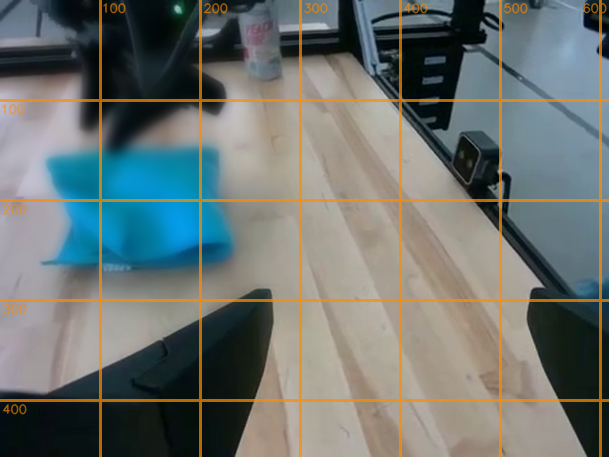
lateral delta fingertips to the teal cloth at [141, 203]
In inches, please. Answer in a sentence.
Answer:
Measured sideways from the fingers, the position of the teal cloth at [141, 203] is 7.7 inches to the left.
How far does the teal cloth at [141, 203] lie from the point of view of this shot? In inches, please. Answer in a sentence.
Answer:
From the viewpoint of this photo, the teal cloth at [141, 203] is 13.2 inches away.
